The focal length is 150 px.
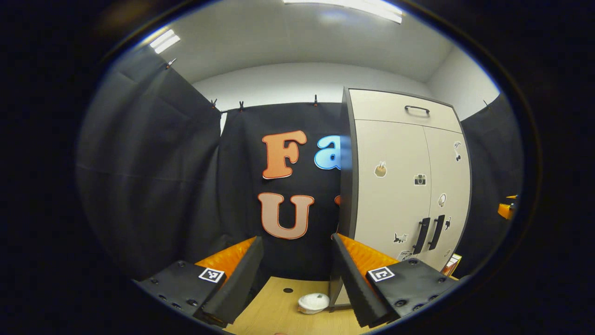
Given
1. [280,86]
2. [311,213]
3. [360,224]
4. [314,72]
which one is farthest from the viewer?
[314,72]

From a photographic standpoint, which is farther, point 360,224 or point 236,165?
point 236,165

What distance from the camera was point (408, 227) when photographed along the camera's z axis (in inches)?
14.35

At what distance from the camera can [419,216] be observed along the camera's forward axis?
1.187ft

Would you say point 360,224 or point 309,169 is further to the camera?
point 309,169

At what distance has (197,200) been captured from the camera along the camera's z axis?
64.7 centimetres

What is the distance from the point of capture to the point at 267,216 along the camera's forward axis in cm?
81.9

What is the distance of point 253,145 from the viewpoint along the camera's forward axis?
2.955 feet

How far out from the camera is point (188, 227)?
54.9 cm

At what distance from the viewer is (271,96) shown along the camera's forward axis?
1062 millimetres

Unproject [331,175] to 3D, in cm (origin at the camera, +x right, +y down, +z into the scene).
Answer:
(18.6, 2.7, 79.0)

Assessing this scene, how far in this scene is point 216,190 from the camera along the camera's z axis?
0.785 meters

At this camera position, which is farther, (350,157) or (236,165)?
(236,165)

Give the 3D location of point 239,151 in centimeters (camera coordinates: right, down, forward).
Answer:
(-37.4, -14.2, 90.5)

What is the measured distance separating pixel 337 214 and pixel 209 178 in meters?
0.756

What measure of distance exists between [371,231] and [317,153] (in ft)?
1.846

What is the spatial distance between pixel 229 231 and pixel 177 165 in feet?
1.719

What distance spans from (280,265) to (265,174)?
68.7cm

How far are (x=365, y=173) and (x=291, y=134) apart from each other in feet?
1.925

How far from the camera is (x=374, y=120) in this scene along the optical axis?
16.75 inches

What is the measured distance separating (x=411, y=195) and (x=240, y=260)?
0.509 m

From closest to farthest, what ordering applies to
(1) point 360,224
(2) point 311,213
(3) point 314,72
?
(1) point 360,224 < (2) point 311,213 < (3) point 314,72

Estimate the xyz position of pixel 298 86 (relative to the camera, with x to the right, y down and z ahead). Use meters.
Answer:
(0.007, -0.784, 1.044)
